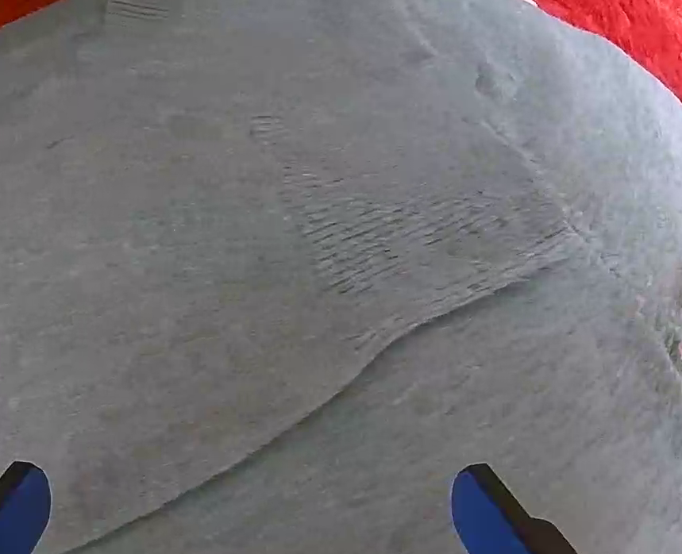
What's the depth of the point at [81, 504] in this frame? About 11.9 centimeters
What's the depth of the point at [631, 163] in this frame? About 21.5 centimeters
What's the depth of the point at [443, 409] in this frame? About 15.2 centimeters
